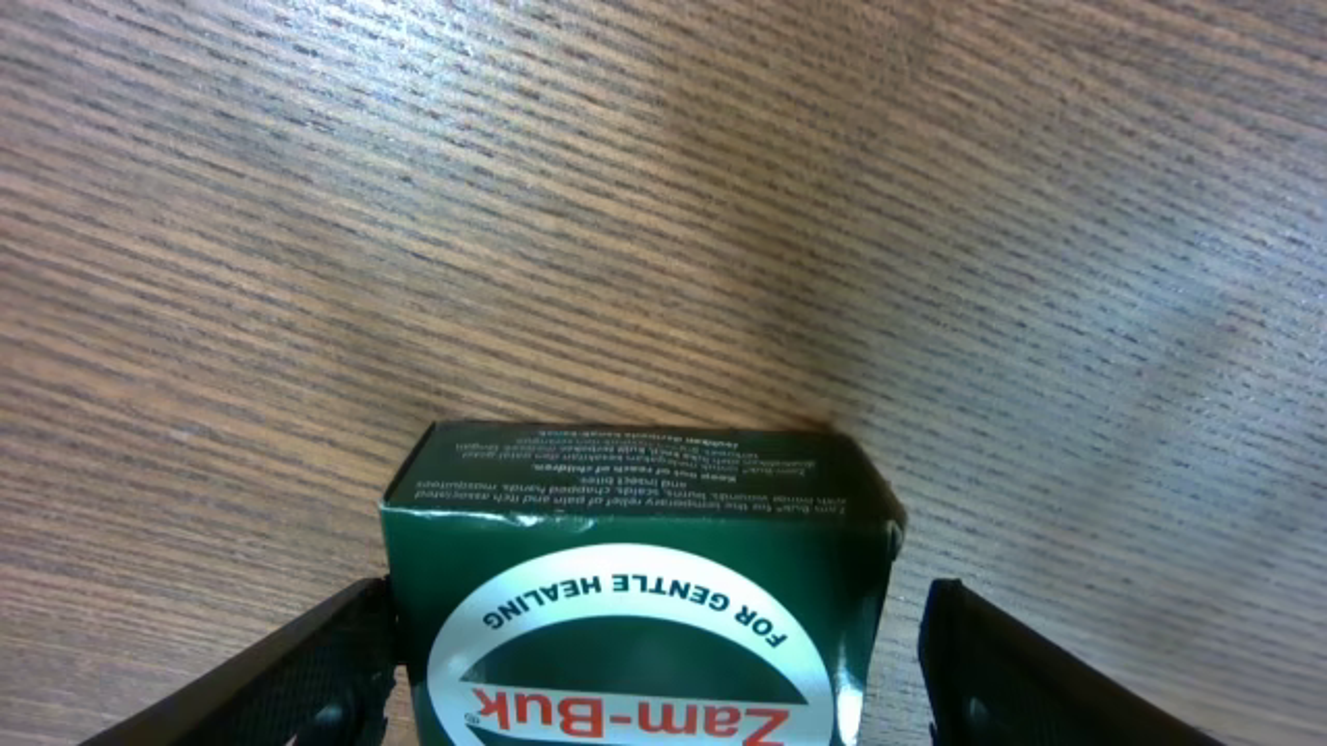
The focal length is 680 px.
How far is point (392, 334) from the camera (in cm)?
10.2
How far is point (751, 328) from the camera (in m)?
0.102
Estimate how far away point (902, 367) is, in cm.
10.4
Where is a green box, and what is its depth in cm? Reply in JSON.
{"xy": [643, 566], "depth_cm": 8.2}
